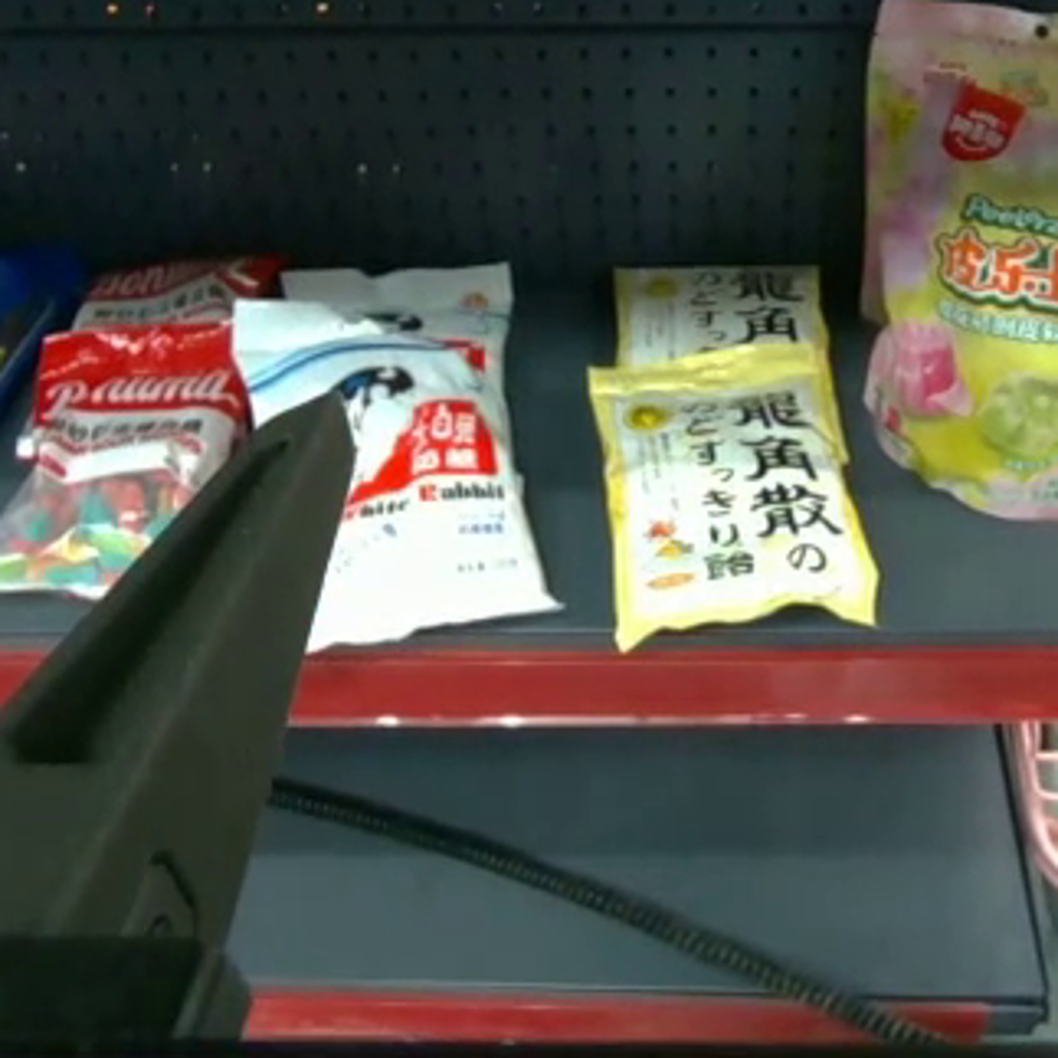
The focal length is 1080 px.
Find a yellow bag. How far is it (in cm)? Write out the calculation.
Position in the image: (735, 519)
Opposite edges: (609, 507), (843, 481)
Span in pixels = sqrt((843 - 609)**2 + (507 - 481)**2) = 235 px
Actual span ~ 12.1 cm
Depth = focal length * actual span / span in pixels = 1080 * 12.1 / 235 = 55.6 cm
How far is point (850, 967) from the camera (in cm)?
78.4
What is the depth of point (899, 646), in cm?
51.8
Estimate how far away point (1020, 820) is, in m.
0.84
